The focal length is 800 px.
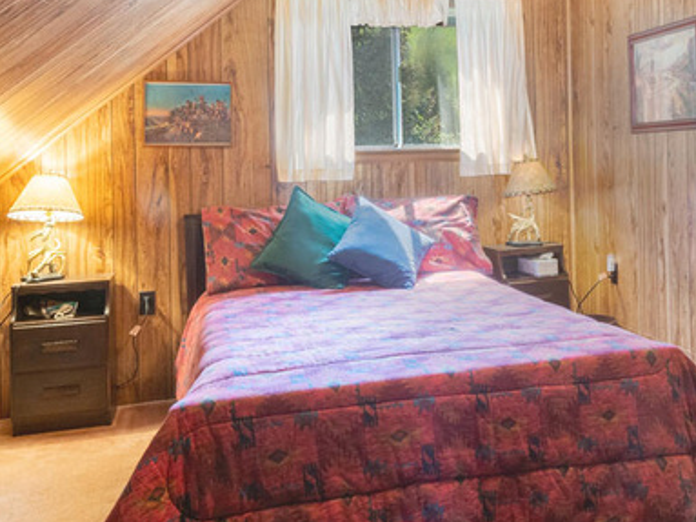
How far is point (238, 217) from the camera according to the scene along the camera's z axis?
162 inches

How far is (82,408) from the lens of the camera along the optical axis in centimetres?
390

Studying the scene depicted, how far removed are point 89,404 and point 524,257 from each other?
227cm

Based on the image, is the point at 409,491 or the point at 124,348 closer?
the point at 409,491

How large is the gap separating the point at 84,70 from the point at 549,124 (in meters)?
2.74

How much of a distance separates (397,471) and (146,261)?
2.41m

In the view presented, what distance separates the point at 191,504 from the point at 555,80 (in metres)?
3.41

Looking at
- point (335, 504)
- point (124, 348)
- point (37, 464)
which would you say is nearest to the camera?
point (335, 504)

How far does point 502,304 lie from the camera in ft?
10.6

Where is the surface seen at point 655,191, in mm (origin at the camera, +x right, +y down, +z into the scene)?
(1566, -352, 3880)

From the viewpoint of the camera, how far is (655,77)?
3729 millimetres

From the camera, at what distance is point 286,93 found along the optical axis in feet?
14.2

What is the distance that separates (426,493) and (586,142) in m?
2.90

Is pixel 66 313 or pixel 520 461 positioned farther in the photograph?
pixel 66 313

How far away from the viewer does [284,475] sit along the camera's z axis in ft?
7.22

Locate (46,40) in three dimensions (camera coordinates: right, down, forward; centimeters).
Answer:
(-78, -60, 222)

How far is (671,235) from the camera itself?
3772 mm

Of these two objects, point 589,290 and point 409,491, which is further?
point 589,290

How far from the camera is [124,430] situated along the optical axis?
388 centimetres

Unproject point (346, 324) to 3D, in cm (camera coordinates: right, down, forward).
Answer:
(2, 22, 300)

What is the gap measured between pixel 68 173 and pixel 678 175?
9.74 feet

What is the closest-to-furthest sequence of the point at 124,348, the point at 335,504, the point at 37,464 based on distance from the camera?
the point at 335,504 < the point at 37,464 < the point at 124,348

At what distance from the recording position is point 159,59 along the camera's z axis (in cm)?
411
